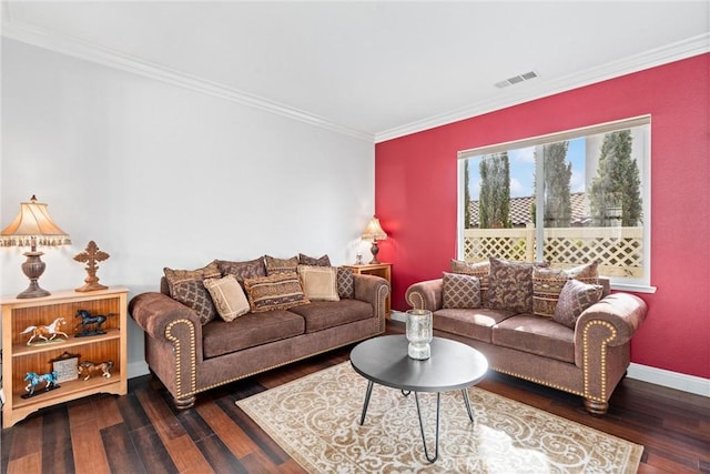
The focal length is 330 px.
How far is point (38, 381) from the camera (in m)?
2.365
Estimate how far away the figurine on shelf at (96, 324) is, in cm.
259.0
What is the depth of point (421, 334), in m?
2.104
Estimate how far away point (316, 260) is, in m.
3.997
